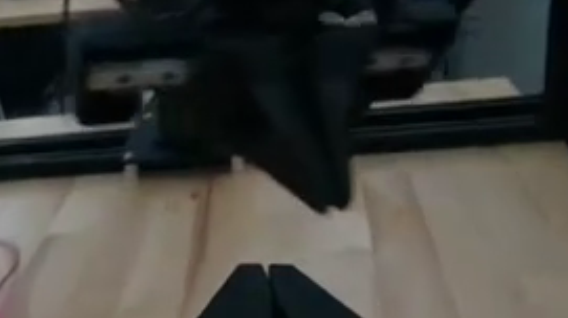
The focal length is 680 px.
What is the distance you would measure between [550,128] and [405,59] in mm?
367

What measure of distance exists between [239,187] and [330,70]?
1.134ft

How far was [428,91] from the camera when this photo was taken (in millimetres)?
812

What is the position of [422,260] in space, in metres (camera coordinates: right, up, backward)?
(0.099, -0.075, -0.506)

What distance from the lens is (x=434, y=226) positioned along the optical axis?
545 millimetres

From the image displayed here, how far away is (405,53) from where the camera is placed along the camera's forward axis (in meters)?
0.349

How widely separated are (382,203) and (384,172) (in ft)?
0.198

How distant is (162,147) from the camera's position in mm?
677

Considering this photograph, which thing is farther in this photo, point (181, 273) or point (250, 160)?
point (181, 273)

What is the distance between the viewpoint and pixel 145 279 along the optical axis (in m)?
0.506

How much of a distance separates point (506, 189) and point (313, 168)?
0.363 metres

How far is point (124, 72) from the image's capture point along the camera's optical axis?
29.1 cm

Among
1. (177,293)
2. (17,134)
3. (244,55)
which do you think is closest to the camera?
(244,55)

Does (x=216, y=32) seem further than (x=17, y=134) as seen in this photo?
No

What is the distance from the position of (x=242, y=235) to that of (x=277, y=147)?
0.909ft

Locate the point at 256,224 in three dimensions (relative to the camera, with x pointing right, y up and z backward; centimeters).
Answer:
(-2.4, -5.5, -56.7)

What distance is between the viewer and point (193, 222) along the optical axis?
0.578 meters

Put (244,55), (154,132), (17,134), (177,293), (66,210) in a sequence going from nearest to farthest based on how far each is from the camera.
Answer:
(244,55) → (177,293) → (66,210) → (154,132) → (17,134)

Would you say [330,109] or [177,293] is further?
[177,293]

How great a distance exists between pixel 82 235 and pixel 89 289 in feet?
0.280

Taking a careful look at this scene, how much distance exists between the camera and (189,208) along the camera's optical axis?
23.74 inches

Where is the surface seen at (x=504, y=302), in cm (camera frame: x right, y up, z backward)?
(14.2, -9.4, -45.5)

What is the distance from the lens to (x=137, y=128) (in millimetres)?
713
